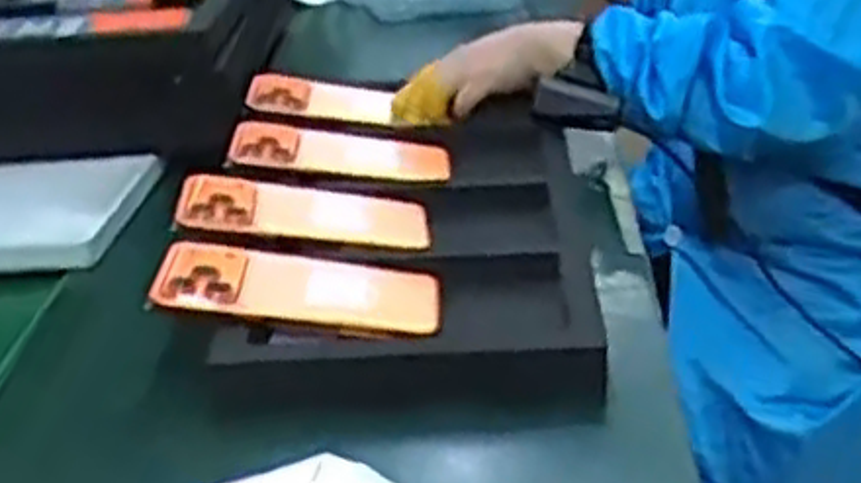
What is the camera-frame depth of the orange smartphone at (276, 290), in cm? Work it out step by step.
Edge pixels: (155, 274), (441, 312)
True size across the line of sight ≈ 17.0 cm
Size in the image = √((441 - 155)² + (312 - 274)²) = 289 px
Focal length ≈ 1210 px
Distance from the camera = focal length · true size / size in the image = 1210 · 17.0 / 289 = 71.2 cm
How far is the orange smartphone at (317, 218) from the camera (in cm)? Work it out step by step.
Edge pixels: (176, 201), (428, 226)
True size across the line of sight ≈ 16.8 cm
Size in the image = √((428 - 176)² + (226 - 201)²) = 253 px
Distance from the camera = focal length · true size / size in the image = 1210 · 16.8 / 253 = 80.3 cm
